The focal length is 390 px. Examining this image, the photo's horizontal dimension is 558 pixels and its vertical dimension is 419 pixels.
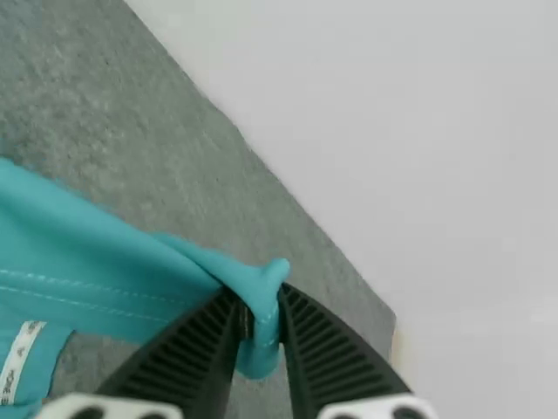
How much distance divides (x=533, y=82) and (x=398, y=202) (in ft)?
0.62

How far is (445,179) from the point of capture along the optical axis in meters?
0.45

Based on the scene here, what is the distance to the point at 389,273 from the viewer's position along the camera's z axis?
56.9 cm

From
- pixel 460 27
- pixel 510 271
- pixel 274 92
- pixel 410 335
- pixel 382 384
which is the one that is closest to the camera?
pixel 382 384

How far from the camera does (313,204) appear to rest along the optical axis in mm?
510

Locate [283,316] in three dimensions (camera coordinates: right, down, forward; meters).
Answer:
(-0.001, 0.031, 0.113)

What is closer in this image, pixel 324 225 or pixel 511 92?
pixel 511 92

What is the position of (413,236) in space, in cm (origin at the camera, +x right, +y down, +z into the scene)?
(16.4, 3.5, 51.1)

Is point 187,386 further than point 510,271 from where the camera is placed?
No

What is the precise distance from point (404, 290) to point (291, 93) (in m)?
0.34

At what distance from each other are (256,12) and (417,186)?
0.26 m

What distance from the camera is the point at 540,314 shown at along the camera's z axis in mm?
487

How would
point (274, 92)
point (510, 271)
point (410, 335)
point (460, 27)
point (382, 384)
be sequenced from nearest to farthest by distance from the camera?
point (382, 384) < point (460, 27) < point (274, 92) < point (510, 271) < point (410, 335)

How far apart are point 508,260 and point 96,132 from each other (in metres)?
0.47

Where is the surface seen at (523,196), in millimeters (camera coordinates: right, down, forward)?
(252, -14, 422)

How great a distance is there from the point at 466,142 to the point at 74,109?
1.194 ft

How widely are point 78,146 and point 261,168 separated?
20.4cm

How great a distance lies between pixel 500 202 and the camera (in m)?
0.44

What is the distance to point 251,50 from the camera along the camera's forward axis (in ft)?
1.34

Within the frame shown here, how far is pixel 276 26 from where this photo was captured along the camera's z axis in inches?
15.25

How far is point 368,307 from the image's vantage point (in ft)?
1.86

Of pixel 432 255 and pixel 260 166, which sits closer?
pixel 260 166

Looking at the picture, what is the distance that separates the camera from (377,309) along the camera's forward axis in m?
0.59
